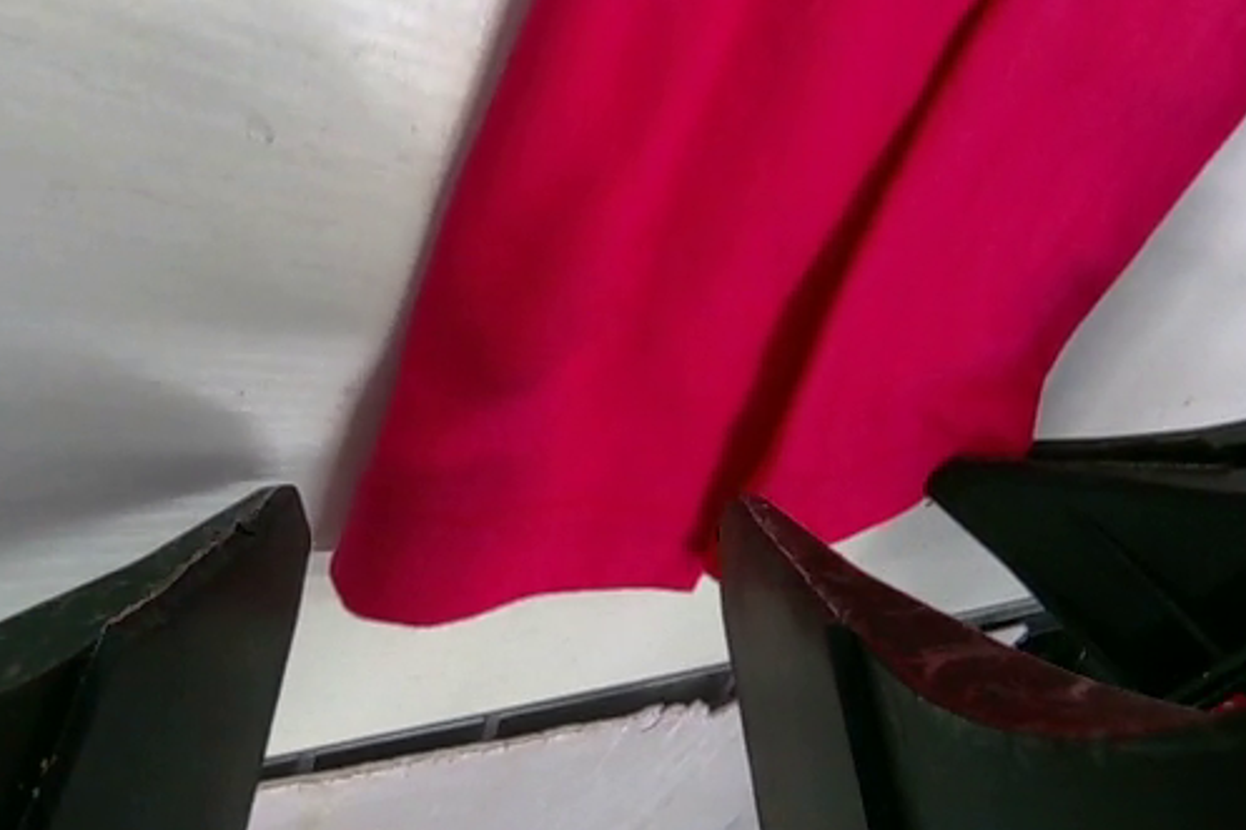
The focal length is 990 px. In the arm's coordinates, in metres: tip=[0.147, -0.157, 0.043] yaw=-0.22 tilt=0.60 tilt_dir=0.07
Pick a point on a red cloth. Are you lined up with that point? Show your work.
Red cloth: pixel (876, 63)
Where the gripper would land if lowered vertically: (453, 446)
Gap right in the image ≈ 0.086 m
Gap up in the image ≈ 0.044 m
Image right, in the arm's axes = (cos(yaw), sin(yaw)) = (cos(-0.22), sin(-0.22)) = (0.976, -0.218)
Image up, in the arm's axes = (-sin(yaw), cos(yaw)) = (0.218, 0.976)
Move = gap right · image right + gap up · image up = 0.086 · (0.976, -0.218) + 0.044 · (0.218, 0.976) = (0.094, 0.024) m
Target = tip + move = (0.147, -0.157) + (0.094, 0.024) = (0.241, -0.133) m
Length of the move = √(0.094² + 0.024²) = 0.097 m
Lined up (within 0.02 m)? 0.097 ≥ 0.02, so no
